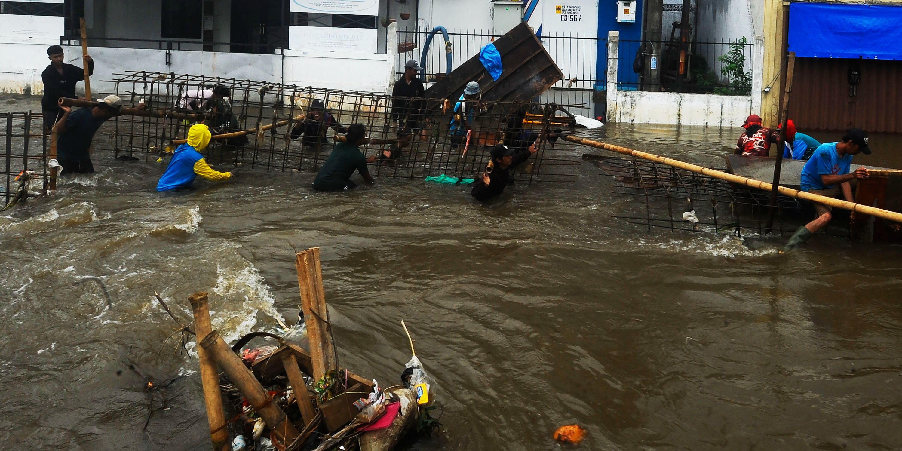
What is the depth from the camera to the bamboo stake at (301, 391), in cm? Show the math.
Edges: (285, 350), (312, 420)
Actual span across the view ≈ 38.8 cm
Apparent span = √((312 - 285)² + (420 - 350)²) = 75 px
Focal length ≈ 720 px
Depth = focal length × actual span / apparent span = 720 × 38.8 / 75 = 372.5 cm
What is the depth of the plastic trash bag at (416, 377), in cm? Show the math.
Edges: (405, 363), (432, 403)
Actual span across the view ≈ 26.8 cm
Apparent span = √((432 - 405)² + (403 - 363)²) = 48 px
Depth = focal length × actual span / apparent span = 720 × 26.8 / 48 = 402.0 cm
